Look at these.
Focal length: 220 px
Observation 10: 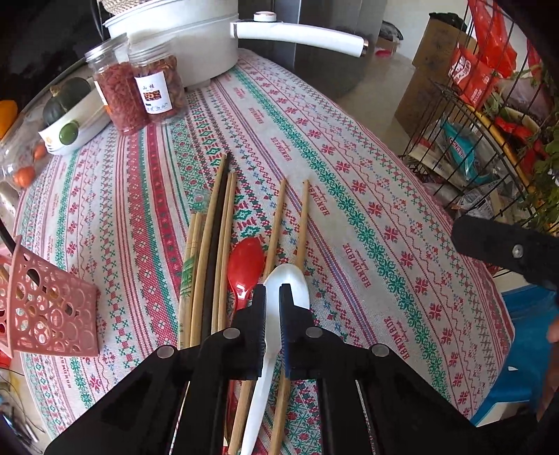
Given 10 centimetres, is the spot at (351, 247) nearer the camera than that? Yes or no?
No.

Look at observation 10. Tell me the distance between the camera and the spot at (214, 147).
22.0 centimetres.

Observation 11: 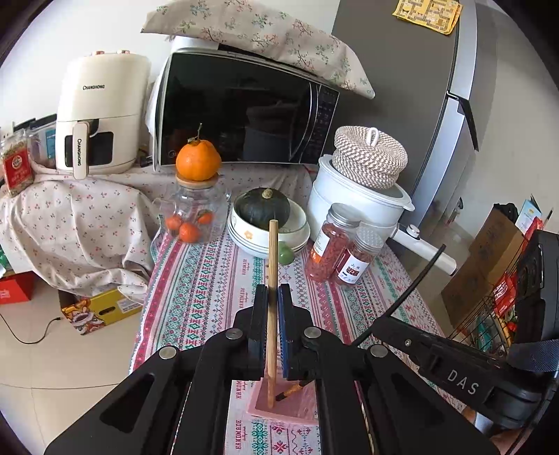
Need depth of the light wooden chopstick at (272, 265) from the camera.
13.5 centimetres.

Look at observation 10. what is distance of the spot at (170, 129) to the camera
23.4 centimetres.

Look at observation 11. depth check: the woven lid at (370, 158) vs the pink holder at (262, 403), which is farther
The woven lid.

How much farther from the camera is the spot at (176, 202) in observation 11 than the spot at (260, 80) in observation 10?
7.0 centimetres.

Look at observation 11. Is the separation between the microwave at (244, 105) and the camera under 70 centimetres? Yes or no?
Yes.

